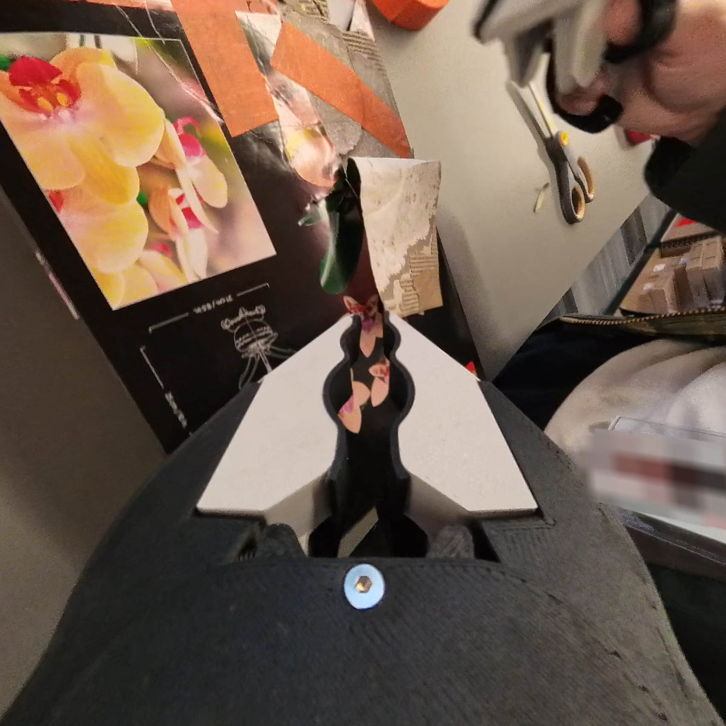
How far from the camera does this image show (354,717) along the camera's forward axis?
0.041m

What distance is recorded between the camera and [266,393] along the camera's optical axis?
0.093m

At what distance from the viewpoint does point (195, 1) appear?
0.129 meters

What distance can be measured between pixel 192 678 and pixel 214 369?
0.353 feet

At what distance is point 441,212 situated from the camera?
1.000ft

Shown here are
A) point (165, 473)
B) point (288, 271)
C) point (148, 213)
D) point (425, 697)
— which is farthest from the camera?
point (288, 271)

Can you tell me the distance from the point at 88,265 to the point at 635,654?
0.162 meters

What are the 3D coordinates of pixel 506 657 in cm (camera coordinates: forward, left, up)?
(4.4, -1.8, -3.7)

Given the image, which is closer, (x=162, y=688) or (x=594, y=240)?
(x=162, y=688)

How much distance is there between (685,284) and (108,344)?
327.8 centimetres

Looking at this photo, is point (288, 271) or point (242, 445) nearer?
point (242, 445)

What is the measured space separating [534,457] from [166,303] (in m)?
0.129

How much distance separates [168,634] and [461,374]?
80 millimetres

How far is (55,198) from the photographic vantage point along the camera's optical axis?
0.111m

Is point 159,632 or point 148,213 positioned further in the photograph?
point 148,213

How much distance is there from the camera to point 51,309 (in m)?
0.163

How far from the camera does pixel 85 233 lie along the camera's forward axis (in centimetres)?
11.5

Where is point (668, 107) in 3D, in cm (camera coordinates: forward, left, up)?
(20.4, -19.5, 16.3)

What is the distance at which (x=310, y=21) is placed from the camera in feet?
0.514

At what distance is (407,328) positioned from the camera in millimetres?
121

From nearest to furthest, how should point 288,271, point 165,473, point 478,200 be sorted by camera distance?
point 165,473, point 288,271, point 478,200

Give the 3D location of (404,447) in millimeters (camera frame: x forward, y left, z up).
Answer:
(77, -9, -19)
